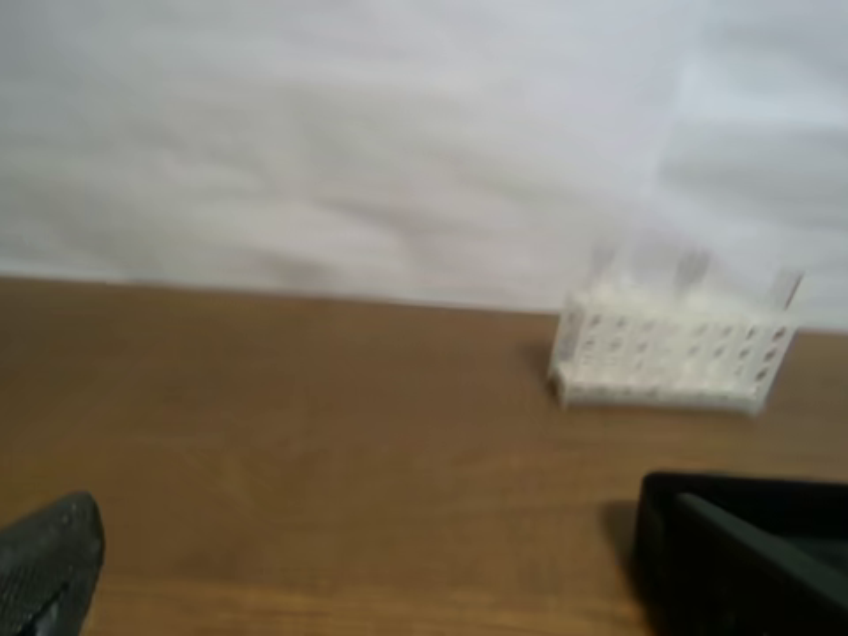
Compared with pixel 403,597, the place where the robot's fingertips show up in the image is higher.
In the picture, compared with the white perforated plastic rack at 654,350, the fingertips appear lower.
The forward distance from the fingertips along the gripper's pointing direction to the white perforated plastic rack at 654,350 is 34.0 cm.
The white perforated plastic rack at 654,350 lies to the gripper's right.
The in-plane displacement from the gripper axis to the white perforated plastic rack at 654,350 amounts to 21.6 cm right and 15.4 cm down.
